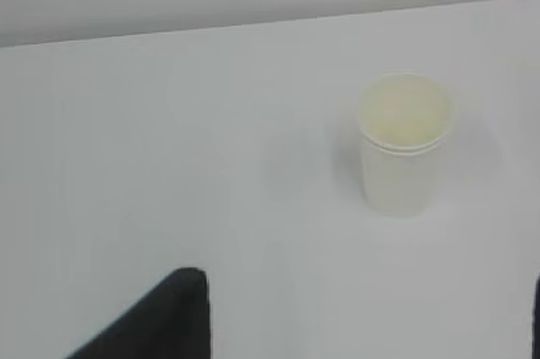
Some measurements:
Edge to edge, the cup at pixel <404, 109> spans 5 cm.
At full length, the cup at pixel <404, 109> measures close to 10 cm.
